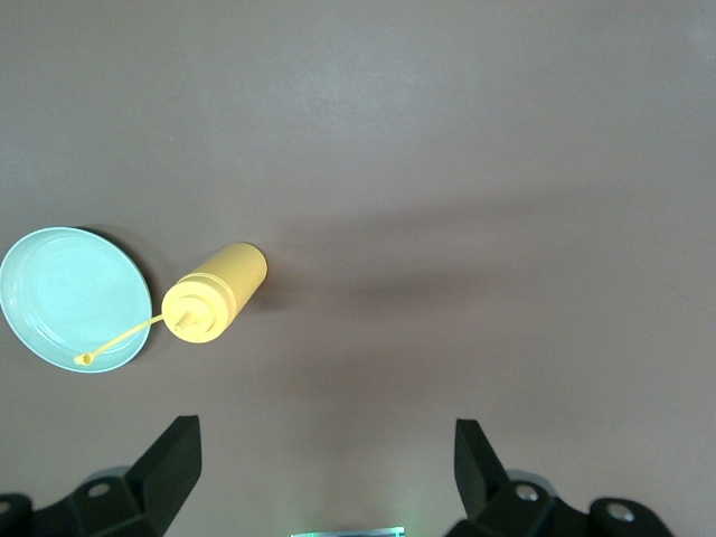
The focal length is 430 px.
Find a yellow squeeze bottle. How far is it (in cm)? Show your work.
Pixel: (207, 299)
Endpoints: (195, 270), (238, 313)
Apparent size = √((238 - 195)² + (313 - 270)²) = 61 px
Physical size ≈ 5.7 cm
Distance = focal length × physical size / apparent size = 430 × 5.7 / 61 = 40.2 cm
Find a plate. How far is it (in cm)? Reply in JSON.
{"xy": [73, 291], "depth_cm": 56.9}
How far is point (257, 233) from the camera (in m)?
0.541
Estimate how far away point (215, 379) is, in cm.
60.3
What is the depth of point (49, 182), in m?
0.536
